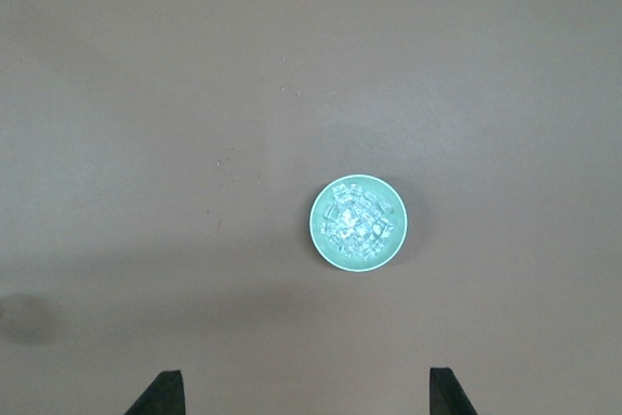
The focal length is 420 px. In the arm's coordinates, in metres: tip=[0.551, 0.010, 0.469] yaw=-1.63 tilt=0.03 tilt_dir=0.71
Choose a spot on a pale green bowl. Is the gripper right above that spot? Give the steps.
Pale green bowl: pixel (355, 264)
Spot straight below the gripper: (331, 236)
Error right in the image ≈ 0.034 m
Error up in the image ≈ -0.040 m
Image right, in the arm's axes = (cos(yaw), sin(yaw)) = (cos(-1.63), sin(-1.63)) = (-0.059, -0.998)
Image up, in the arm's axes = (-sin(yaw), cos(yaw)) = (0.998, -0.059)
Move = error right × image right + error up × image up = 0.034 × (-0.059, -0.998) + (-0.040) × (0.998, -0.059) = (-0.042, -0.032) m
Goal = tip + move = (0.551, 0.010) + (-0.042, -0.032) = (0.509, -0.022) m
Length of the move = √((-0.042)² + (-0.032)²) = 0.053 m
Lined up (within 0.02 m)? 0.053 ≥ 0.02, so no
